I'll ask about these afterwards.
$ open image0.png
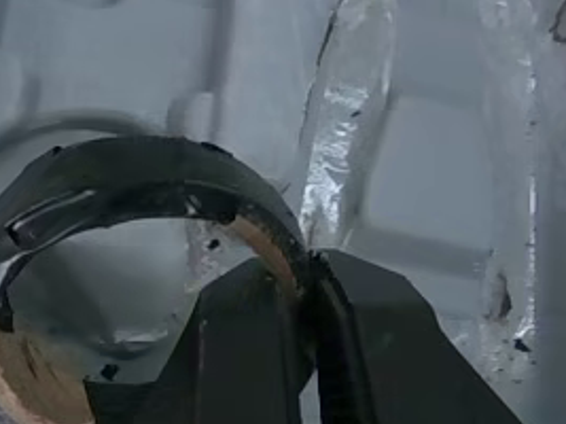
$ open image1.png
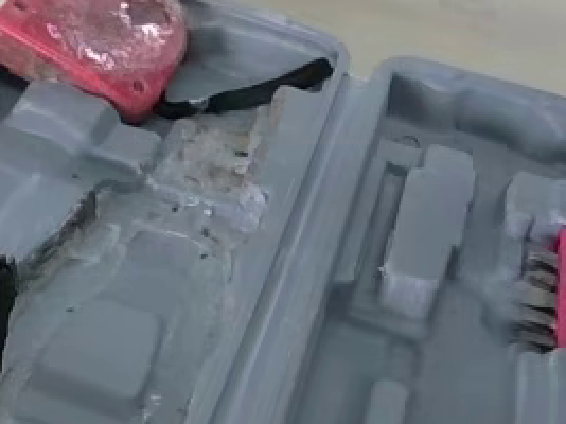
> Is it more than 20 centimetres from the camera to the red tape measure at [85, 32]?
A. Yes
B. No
A
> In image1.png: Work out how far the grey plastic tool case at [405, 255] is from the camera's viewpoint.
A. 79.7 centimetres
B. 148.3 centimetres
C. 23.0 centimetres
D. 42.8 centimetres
C
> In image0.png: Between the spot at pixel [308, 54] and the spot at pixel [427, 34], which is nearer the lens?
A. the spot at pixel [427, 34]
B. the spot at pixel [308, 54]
B
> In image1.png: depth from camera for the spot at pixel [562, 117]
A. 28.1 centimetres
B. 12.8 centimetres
A
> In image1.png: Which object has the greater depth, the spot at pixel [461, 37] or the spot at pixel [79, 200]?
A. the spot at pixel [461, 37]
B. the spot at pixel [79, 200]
A
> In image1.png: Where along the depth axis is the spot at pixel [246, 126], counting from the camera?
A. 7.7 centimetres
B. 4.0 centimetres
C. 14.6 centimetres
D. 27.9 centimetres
D
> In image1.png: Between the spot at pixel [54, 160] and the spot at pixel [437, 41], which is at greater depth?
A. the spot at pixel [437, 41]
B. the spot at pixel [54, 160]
A
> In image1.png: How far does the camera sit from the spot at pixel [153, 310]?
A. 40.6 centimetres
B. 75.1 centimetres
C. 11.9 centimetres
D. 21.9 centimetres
D
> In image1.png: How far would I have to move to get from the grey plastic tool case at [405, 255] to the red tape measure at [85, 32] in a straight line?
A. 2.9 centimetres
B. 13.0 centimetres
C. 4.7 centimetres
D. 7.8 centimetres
B
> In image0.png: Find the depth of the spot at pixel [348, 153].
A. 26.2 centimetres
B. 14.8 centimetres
B
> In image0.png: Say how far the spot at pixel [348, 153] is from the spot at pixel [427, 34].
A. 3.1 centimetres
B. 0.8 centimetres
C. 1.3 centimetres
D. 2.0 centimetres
A
